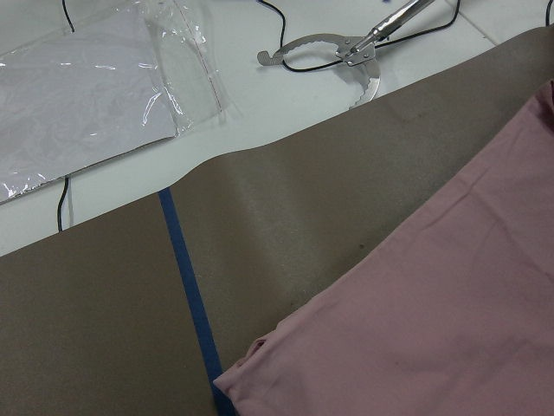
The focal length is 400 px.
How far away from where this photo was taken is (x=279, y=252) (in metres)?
0.29

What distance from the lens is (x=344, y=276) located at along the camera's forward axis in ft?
0.88

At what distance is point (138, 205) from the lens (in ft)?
1.08

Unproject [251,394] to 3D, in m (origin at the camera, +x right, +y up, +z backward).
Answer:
(-0.016, -0.112, -0.244)

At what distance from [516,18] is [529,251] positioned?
0.40 meters

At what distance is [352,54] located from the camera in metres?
0.49

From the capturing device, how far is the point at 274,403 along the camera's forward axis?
0.785 ft

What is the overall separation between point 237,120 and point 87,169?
198 mm

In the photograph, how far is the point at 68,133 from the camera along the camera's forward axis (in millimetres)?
536

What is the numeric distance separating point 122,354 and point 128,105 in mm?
376

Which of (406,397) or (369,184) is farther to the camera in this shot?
(369,184)

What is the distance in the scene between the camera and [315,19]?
57.5 cm

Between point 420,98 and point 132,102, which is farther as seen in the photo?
point 132,102

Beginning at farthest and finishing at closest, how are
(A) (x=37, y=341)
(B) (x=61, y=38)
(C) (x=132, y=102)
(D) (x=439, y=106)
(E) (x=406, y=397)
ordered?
1. (B) (x=61, y=38)
2. (C) (x=132, y=102)
3. (D) (x=439, y=106)
4. (A) (x=37, y=341)
5. (E) (x=406, y=397)

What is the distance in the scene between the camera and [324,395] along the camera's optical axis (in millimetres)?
237

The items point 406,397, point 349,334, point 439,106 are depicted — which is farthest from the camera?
point 439,106

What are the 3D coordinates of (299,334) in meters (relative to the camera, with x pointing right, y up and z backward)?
(0.014, -0.079, -0.256)

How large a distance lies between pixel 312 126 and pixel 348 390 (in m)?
0.20

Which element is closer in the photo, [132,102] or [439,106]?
[439,106]

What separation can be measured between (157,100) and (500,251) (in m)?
0.45

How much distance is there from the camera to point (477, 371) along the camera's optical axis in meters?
0.23

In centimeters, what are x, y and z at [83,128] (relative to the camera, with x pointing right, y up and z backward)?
(-25.8, 10.9, -53.6)

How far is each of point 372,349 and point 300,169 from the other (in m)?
0.14
